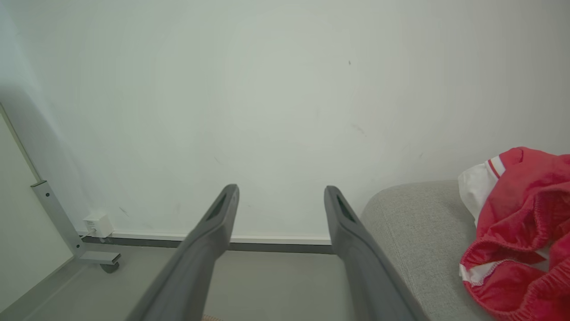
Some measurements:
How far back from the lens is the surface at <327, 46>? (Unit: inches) 20.0 in
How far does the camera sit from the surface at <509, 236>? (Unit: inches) 8.8 in
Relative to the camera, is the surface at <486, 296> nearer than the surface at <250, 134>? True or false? True
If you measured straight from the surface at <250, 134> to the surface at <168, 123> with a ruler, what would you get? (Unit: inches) 10.4 in
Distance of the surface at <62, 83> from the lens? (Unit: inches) 26.8 in
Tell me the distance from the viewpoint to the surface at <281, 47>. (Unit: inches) 20.8 in
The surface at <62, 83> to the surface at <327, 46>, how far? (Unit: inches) 33.5 in
